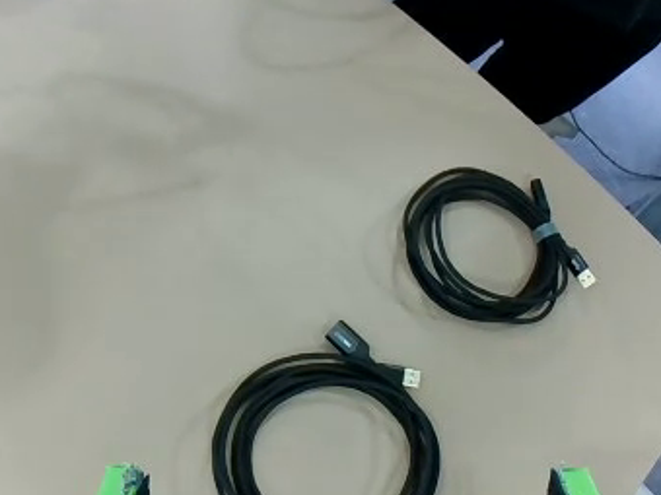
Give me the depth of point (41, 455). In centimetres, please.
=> 44.4 centimetres
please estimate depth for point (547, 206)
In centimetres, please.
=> 56.5 centimetres
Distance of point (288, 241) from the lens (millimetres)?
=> 535 millimetres
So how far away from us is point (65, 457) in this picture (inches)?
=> 17.6 inches
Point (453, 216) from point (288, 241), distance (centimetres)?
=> 13.9 centimetres
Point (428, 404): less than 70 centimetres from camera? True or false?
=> True
